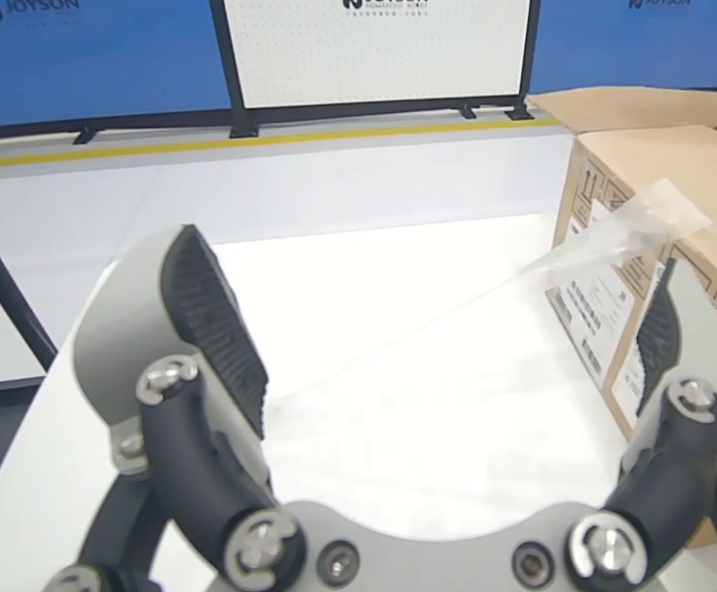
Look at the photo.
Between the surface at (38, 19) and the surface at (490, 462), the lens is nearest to the surface at (490, 462).
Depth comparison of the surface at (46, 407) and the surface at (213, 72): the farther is the surface at (213, 72).
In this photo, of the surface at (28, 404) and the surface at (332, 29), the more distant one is the surface at (332, 29).
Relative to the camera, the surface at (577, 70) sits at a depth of 2.3 meters.
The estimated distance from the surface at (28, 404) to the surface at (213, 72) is 1.9 meters.
